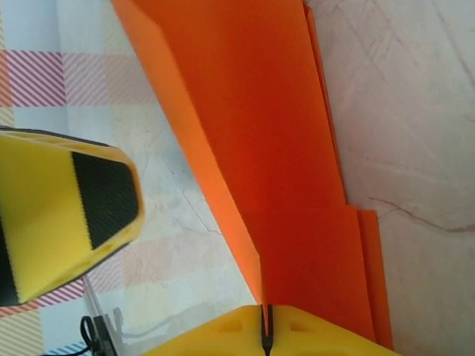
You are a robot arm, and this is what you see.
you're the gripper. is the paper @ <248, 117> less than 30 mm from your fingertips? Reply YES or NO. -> NO.
